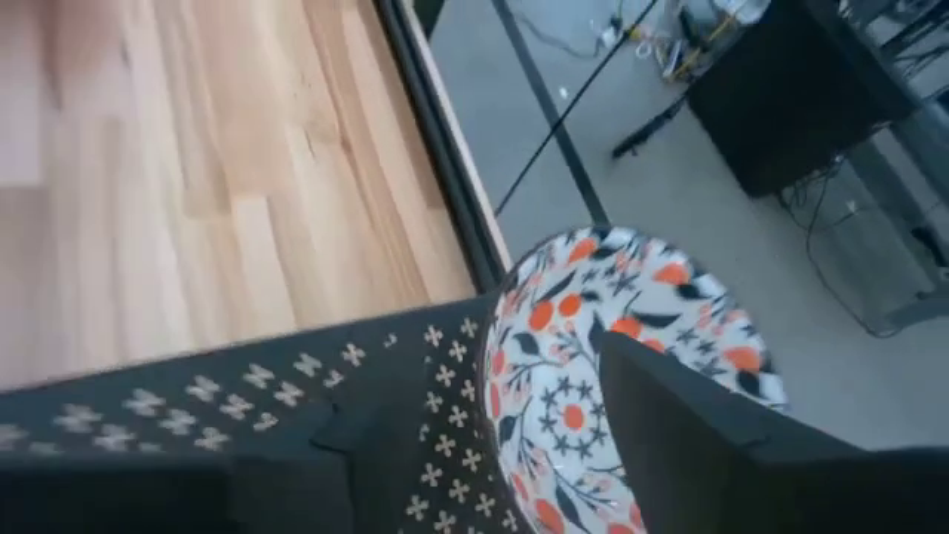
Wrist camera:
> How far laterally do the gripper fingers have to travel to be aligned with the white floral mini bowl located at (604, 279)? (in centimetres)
Around 4.2 centimetres to the right.
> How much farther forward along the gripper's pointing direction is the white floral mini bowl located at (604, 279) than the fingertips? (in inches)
Roughly 3.2 inches ahead of the tips.
